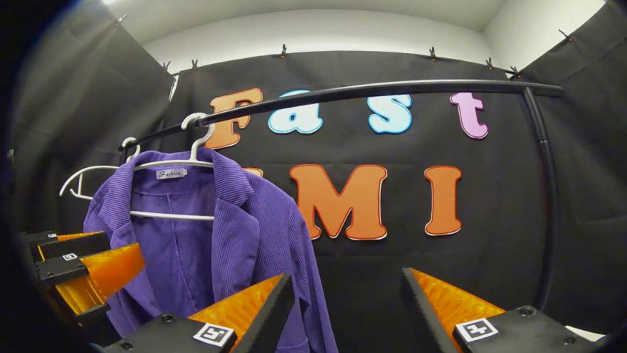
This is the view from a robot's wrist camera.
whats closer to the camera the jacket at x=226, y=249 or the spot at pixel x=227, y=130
The jacket at x=226, y=249.
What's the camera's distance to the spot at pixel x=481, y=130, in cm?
Approximately 84.0cm.
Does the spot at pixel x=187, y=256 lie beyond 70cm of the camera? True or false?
False.
